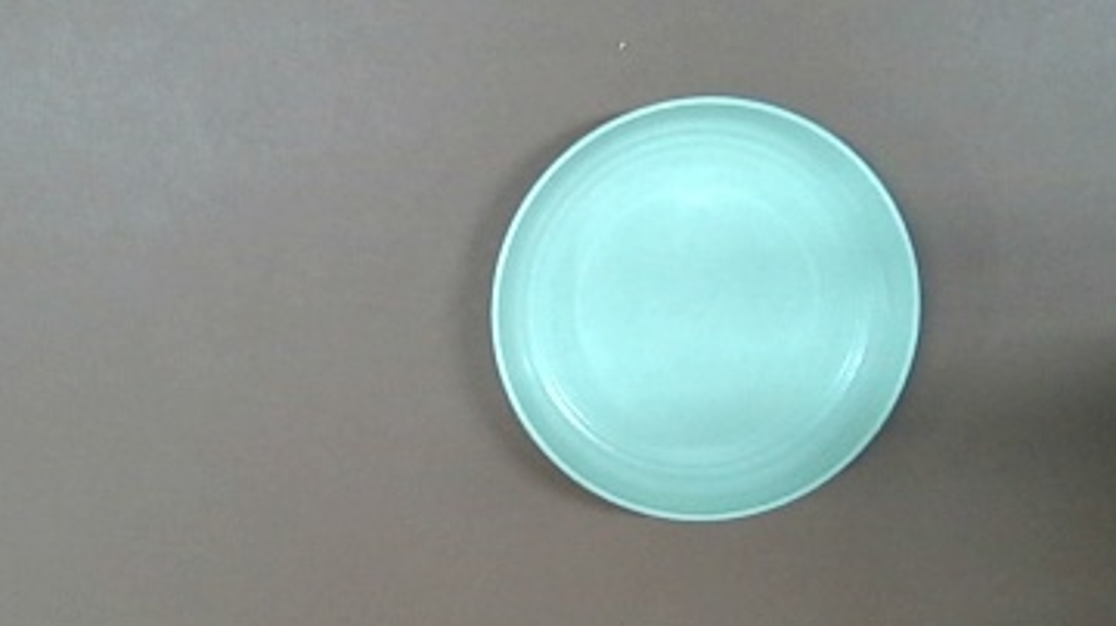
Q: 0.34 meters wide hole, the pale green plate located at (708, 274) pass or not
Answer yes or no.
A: yes
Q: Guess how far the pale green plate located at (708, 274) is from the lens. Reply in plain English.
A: I'd say 0.536 meters.
